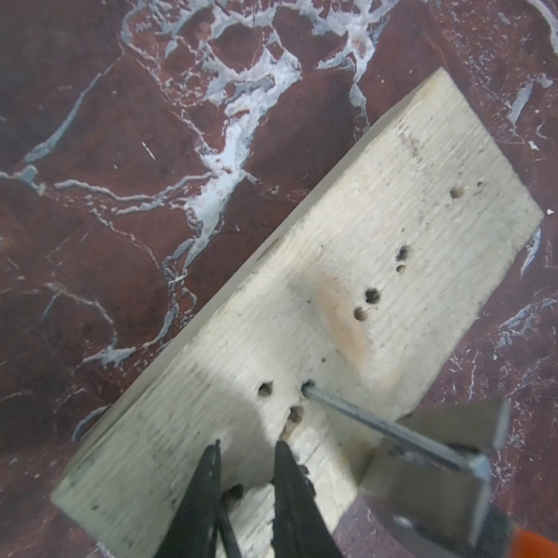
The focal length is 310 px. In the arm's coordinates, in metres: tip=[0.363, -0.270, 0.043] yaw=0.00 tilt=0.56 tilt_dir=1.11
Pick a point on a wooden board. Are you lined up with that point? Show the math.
Wooden board: at (415, 223)
Spot straight below the gripper: (242, 447)
Gap right in the image ~ 0.069 m
Gap up in the image ~ 0.071 m
Image right, in the arm's axes = (cos(yaw), sin(yaw)) = (cos(0.00), sin(0.00)) = (1.000, 0.000)
Image up, in the arm's axes = (-sin(yaw), cos(yaw)) = (0.000, 1.000)
Move = gap right * image right + gap up * image up = 0.069 * (1.000, 0.000) + 0.071 * (0.000, 1.000) = (0.069, 0.071) m
New position = tip + move = (0.363, -0.270) + (0.069, 0.071) = (0.432, -0.199) m
Distance to move = sqrt(0.069**2 + 0.071**2) = 0.099 m
Lined up (within 0.02 m)? 0.099 >= 0.02, so no
